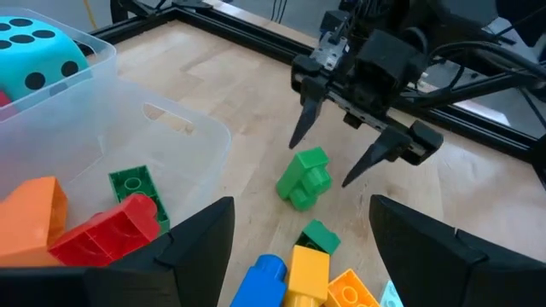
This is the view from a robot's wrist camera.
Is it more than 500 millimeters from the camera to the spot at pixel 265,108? No.
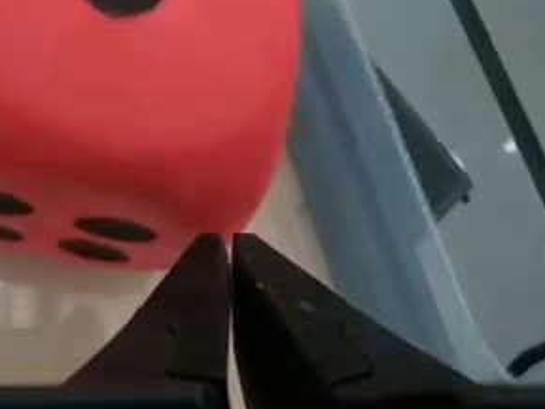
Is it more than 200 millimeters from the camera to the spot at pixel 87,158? No.
